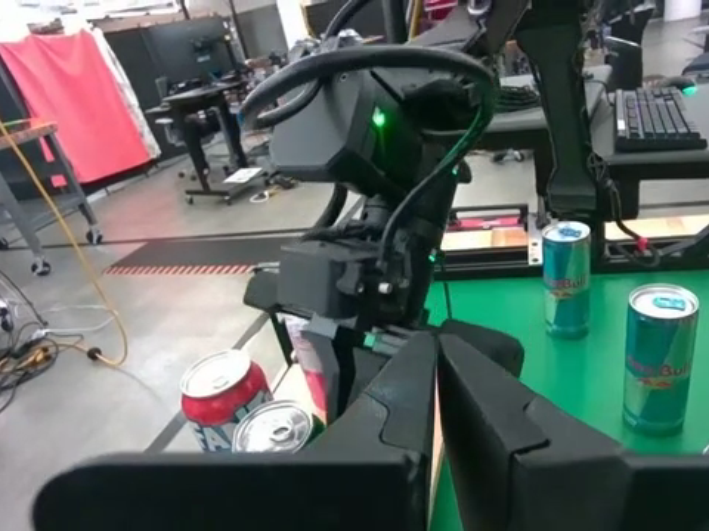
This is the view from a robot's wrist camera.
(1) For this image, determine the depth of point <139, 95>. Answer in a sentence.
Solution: That's 5.47 metres.
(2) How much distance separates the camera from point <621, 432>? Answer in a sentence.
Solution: The camera is 0.43 metres from point <621, 432>.
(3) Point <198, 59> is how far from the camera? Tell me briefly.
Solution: Maybe 3.77 metres.
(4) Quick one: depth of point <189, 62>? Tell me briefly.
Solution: Roughly 3.74 metres.
